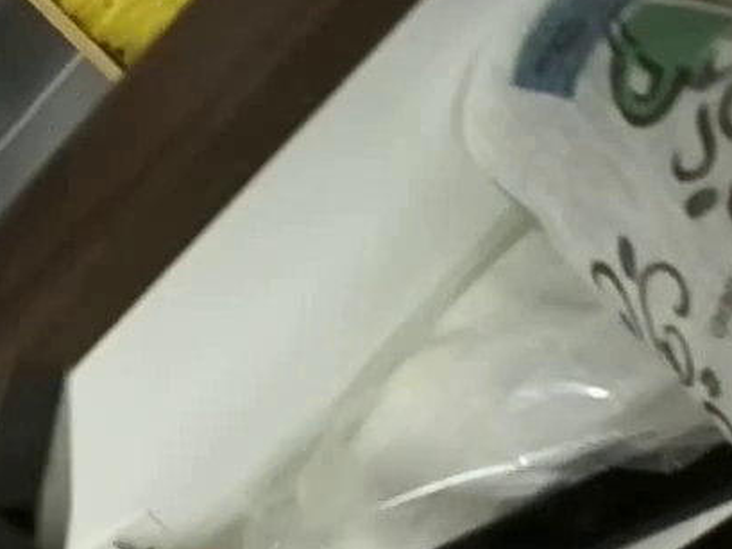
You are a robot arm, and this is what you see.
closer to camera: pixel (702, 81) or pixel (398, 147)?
pixel (702, 81)

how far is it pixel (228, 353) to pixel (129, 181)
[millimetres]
~51 millimeters

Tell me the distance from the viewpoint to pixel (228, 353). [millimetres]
~335 millimeters

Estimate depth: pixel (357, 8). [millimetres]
~306 millimeters

